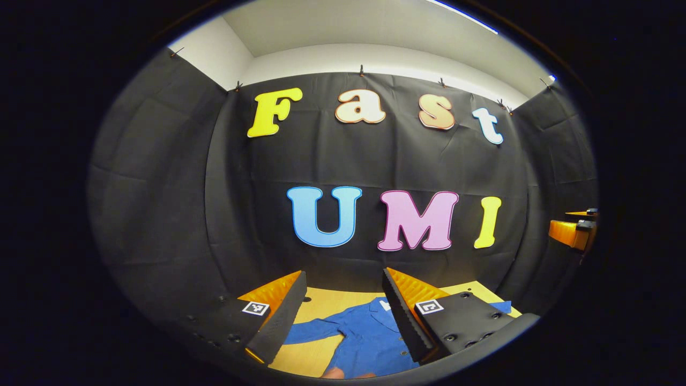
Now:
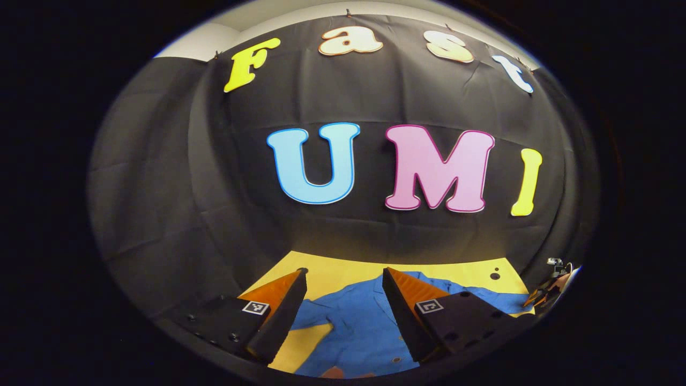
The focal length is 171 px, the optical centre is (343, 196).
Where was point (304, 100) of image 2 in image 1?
[321, 164]
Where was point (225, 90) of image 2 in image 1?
[248, 134]
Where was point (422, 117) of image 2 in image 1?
[406, 184]
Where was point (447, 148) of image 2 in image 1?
[423, 206]
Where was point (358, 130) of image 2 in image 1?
[360, 193]
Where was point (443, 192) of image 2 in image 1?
[420, 237]
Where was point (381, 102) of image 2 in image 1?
[378, 171]
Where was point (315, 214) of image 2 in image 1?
[320, 254]
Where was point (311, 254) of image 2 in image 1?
[312, 287]
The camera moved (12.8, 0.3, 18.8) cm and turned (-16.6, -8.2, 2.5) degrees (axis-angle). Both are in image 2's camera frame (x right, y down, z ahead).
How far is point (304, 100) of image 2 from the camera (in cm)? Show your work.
Same point in image 1: (321, 164)
Lens distortion: too large to triangulate
Estimated depth ≈ 50.2 cm
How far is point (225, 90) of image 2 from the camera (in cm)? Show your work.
Same point in image 1: (248, 134)
Lens distortion: too large to triangulate
Estimated depth ≈ 51.2 cm
